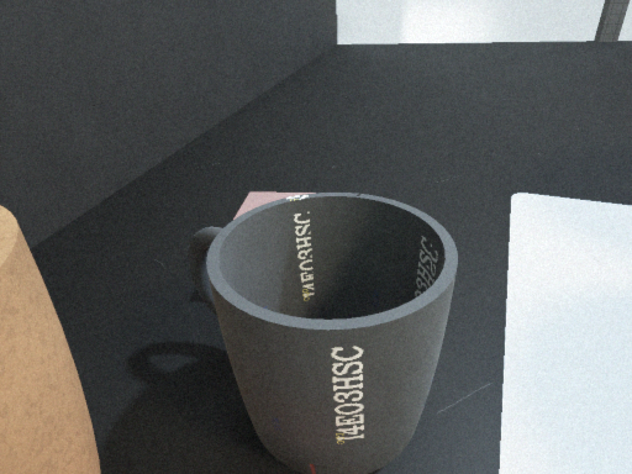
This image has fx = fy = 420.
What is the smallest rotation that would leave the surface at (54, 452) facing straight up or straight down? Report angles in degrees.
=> 86
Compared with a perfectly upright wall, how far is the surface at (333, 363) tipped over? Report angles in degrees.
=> 1
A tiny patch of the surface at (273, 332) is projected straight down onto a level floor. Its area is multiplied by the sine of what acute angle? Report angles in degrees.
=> 1
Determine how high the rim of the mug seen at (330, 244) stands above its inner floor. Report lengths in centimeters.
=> 9.0
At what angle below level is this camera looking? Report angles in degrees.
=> 31
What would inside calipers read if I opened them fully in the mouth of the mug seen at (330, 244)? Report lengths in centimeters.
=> 9.0
